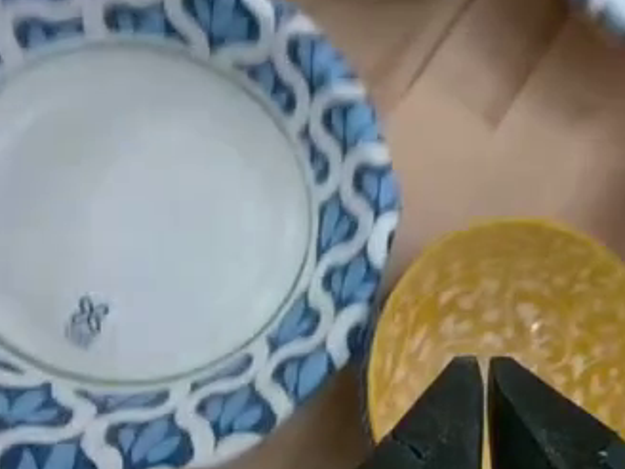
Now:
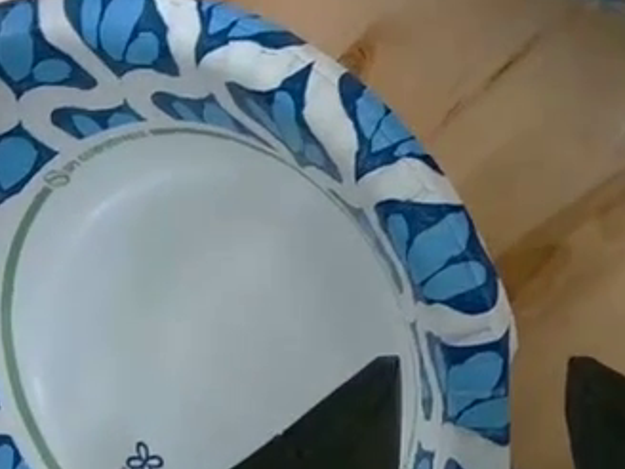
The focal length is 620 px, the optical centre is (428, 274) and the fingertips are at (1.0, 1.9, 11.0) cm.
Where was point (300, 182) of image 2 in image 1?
[218, 84]
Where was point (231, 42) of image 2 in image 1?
out of view
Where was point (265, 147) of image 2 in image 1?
[181, 51]
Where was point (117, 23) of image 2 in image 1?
out of view
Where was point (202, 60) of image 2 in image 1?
out of view
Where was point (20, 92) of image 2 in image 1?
out of view
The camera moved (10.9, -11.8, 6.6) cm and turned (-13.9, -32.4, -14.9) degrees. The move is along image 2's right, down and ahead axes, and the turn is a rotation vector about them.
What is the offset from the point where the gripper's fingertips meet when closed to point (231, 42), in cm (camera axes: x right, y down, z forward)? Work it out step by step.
In image 1: out of view, so can't triangulate
Depth ≈ 12.2 cm
Right of the camera = (x - centre x) · depth / focal length = (231 - 428) · 12.2 / 620 = -3.9 cm
Down from the camera = (y - centre y) · depth / focal length = (42 - 274) · 12.2 / 620 = -4.6 cm
From the fingertips = (right, down, depth) - fingertips = (-3.9, -4.6, 12.2) - (1.0, 1.9, 11.0) = (-4.9, -6.5, 1.2) cm
Between the fingers? no
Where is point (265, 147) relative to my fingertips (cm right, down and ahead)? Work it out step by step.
In image 1: (181, 51)
Lens distortion: small
Without the rotation = (181, 51) rotated by (13.9, 32.4, 14.9) degrees = (629, -145)
Shift in x = 629 - 265 = 364 px
Pixels from centre = 629 - 428 = 201 px
Depth = (focal length · move right - pixels from centre · move ahead) / shift = (620 · 10.9 - 201 · 6.6) / 364 = (6758 - 1326.6) / 364 = 5431.4 / 364 = 14.9 cm
Right of the camera = (x - centre x) · depth / focal length = (265 - 428) · 14.9 / 620 = -3.9 cm
Down from the camera = (y - centre y) · depth / focal length = (147 - 274) · 14.9 / 620 = -3.1 cm
From the fingertips = (right, down, depth) - fingertips = (-3.9, -3.1, 14.9) - (1.0, 1.9, 11.0) = (-4.9, -5.0, 3.9) cm
Between the fingers? no
